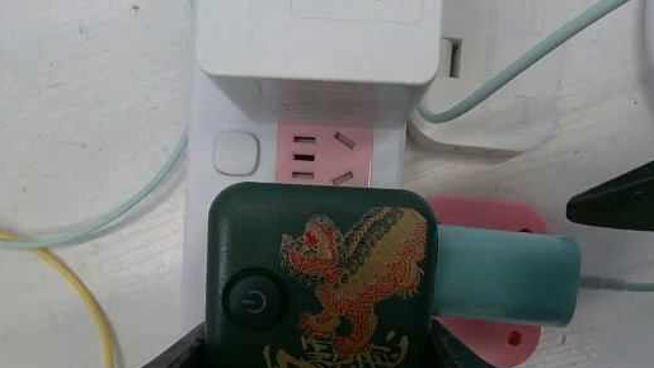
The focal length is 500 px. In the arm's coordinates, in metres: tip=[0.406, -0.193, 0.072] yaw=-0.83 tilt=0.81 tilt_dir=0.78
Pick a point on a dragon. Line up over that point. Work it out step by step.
Dragon: pixel (356, 270)
Spot straight below the gripper: (323, 328)
Offset right in the image ~ 0.010 m
Offset up in the image ~ 0.020 m
Image right, in the arm's axes = (cos(yaw), sin(yaw)) = (cos(-0.83), sin(-0.83)) = (0.675, -0.738)
Image up, in the arm's axes = (-sin(yaw), cos(yaw)) = (0.738, 0.675)
Move = offset right * image right + offset up * image up = 0.010 * (0.675, -0.738) + 0.020 * (0.738, 0.675) = (0.022, 0.006) m
Goal = tip + move = (0.406, -0.193) + (0.022, 0.006) = (0.428, -0.187) m
Length of the move = sqrt(0.022**2 + 0.006**2) = 0.023 m
Lined up before moving (within 0.02 m)? 0.023 >= 0.02, so no
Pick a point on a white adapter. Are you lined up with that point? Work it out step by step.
White adapter: pixel (493, 17)
Spot straight below the gripper: (323, 328)
Offset right in the image ~ 0.065 m
Offset up in the image ~ 0.115 m
Image right, in the arm's axes = (cos(yaw), sin(yaw)) = (cos(-0.83), sin(-0.83)) = (0.675, -0.738)
Image up, in the arm's axes = (-sin(yaw), cos(yaw)) = (0.738, 0.675)
Move = offset right * image right + offset up * image up = 0.065 * (0.675, -0.738) + 0.115 * (0.738, 0.675) = (0.129, 0.030) m
Goal = tip + move = (0.406, -0.193) + (0.129, 0.030) = (0.535, -0.163) m
Length of the move = sqrt(0.129**2 + 0.030**2) = 0.132 m
Lined up (within 0.02 m)? 0.132 >= 0.02, so no
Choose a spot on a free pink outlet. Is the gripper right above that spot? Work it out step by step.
Free pink outlet: pixel (315, 154)
Spot straight below the gripper: (323, 328)
Offset right in the image ~ -0.005 m
Offset up in the image ~ 0.054 m
Image right, in the arm's axes = (cos(yaw), sin(yaw)) = (cos(-0.83), sin(-0.83)) = (0.675, -0.738)
Image up, in the arm's axes = (-sin(yaw), cos(yaw)) = (0.738, 0.675)
Move = offset right * image right + offset up * image up = -0.005 * (0.675, -0.738) + 0.054 * (0.738, 0.675) = (0.036, 0.040) m
Goal = tip + move = (0.406, -0.193) + (0.036, 0.040) = (0.442, -0.153) m
Length of the move = sqrt(0.036**2 + 0.040**2) = 0.054 m
Lined up (within 0.02 m)? 0.054 >= 0.02, so no
